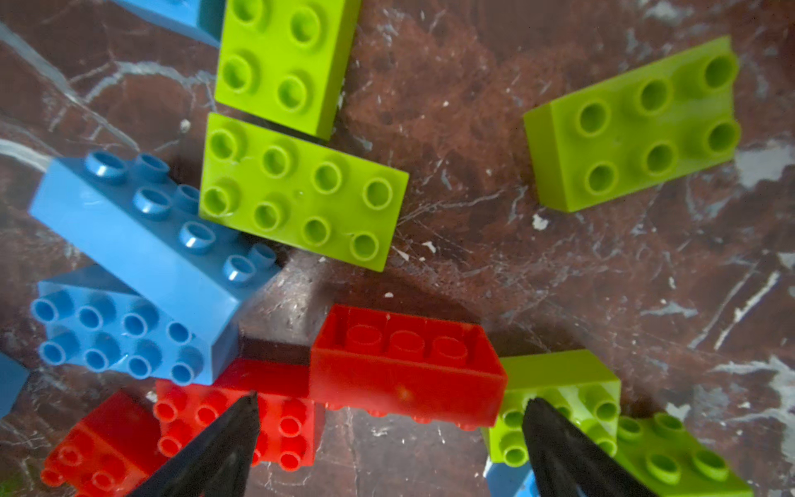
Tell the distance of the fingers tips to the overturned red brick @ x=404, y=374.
1.5 cm
